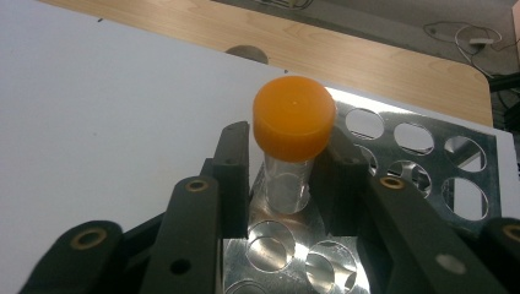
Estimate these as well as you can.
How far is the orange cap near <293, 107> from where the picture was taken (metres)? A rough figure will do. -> Approximately 0.06 m
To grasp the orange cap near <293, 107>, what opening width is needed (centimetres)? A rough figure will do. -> Approximately 2 cm
